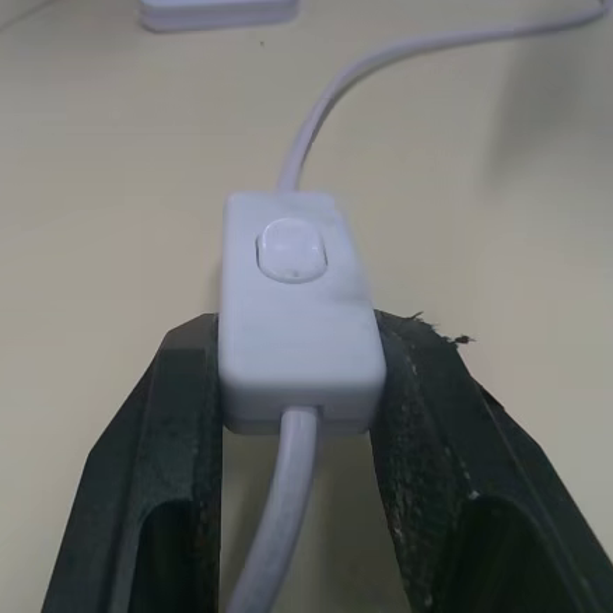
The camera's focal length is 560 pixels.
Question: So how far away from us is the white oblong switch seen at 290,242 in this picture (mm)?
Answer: It's about 91 millimetres away.

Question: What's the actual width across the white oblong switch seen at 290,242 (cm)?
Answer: Somewhere near 1.1 centimetres.

